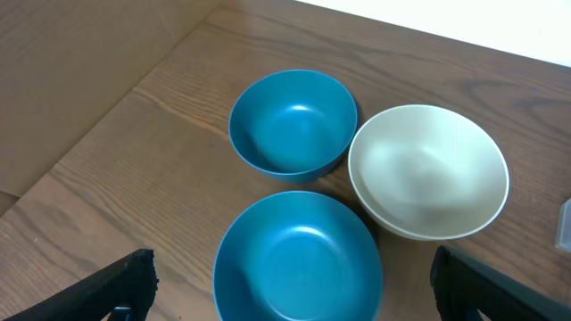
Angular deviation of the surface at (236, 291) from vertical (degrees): 25
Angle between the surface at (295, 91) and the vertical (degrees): 20
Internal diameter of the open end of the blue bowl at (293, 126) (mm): 159
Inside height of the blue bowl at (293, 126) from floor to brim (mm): 58
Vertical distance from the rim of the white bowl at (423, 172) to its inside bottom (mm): 65
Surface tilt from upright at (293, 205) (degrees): 22
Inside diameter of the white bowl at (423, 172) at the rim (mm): 158
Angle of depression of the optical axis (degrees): 60
